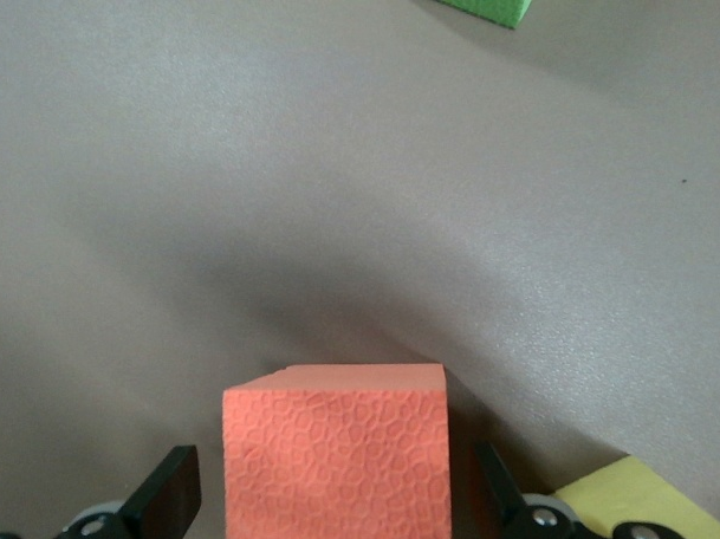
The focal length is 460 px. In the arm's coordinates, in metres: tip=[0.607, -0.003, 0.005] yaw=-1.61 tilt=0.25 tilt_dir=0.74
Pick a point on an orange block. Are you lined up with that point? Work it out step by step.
Orange block: pixel (335, 468)
Going straight down, the gripper lands at: (334, 452)
Offset right in the picture ≈ 0.012 m
Offset up in the picture ≈ 0.010 m, after correcting for the viewing angle (in raw pixels, the point is below the landing spot)
Picture right, in the arm's axes = (cos(yaw), sin(yaw)) = (cos(-1.61), sin(-1.61)) = (-0.039, -0.999)
Picture up, in the arm's axes = (-sin(yaw), cos(yaw)) = (0.999, -0.039)
Move = offset right × picture right + offset up × picture up = 0.012 × (-0.039, -0.999) + 0.010 × (0.999, -0.039) = (0.010, -0.012) m
Goal = tip + move = (0.607, -0.003) + (0.010, -0.012) = (0.617, -0.015) m
Distance to move = √(0.010² + (-0.012)²) = 0.016 m
Lined up (within 0.02 m)? 0.016 < 0.02, so yes
